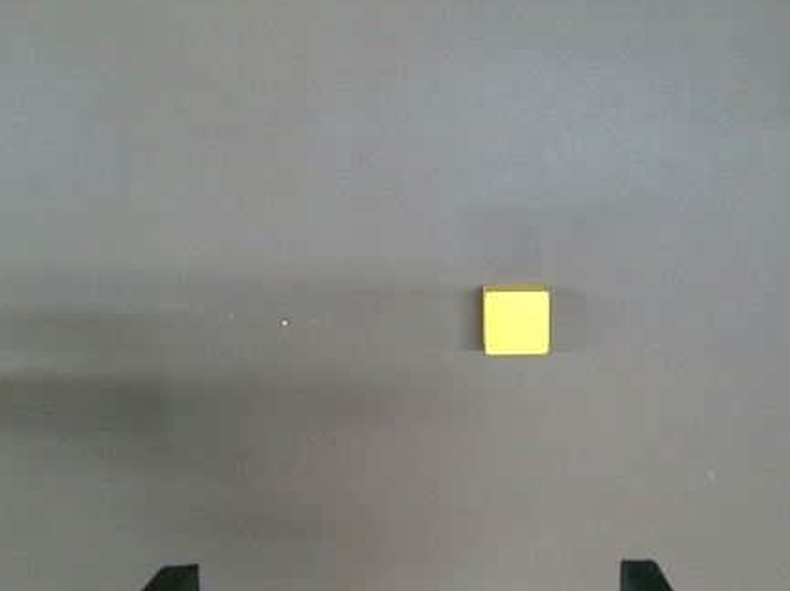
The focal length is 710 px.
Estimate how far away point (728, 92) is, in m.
0.56
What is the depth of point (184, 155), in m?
0.57
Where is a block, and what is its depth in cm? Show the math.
Position in the image: (515, 320)
Endpoints: (480, 320), (552, 320)
Apparent size = 552 - 480 = 72 px
Physical size ≈ 5.5 cm
Depth = focal length * physical size / apparent size = 710 * 5.5 / 72 = 54.2 cm
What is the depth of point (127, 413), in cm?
61.3
